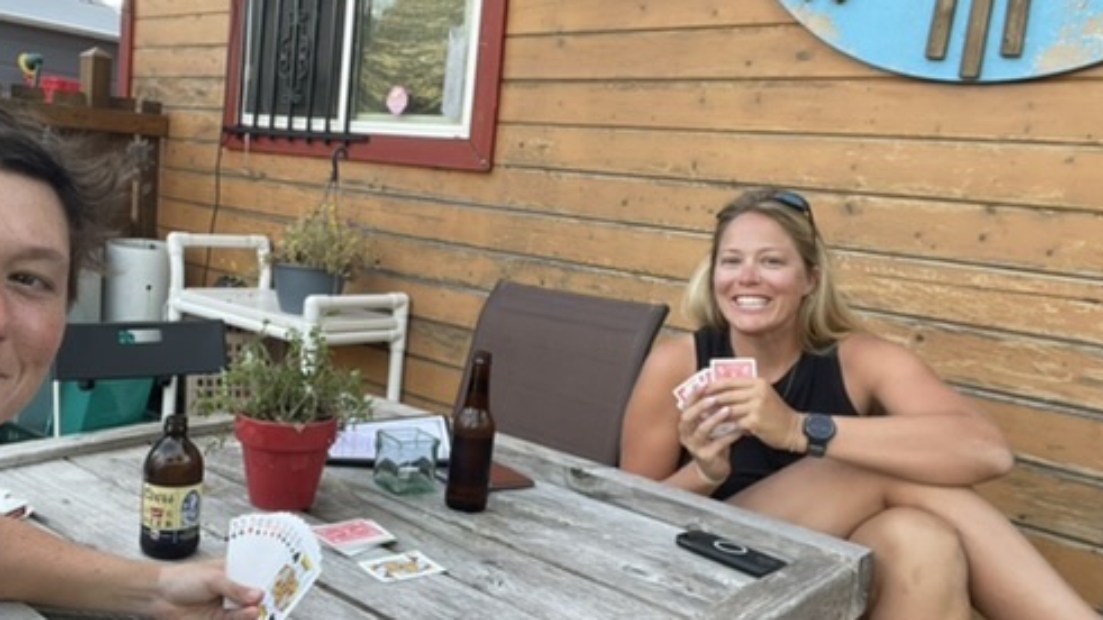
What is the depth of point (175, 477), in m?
1.135
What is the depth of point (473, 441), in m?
1.425
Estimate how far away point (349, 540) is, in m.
1.268
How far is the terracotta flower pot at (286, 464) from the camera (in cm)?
130.8
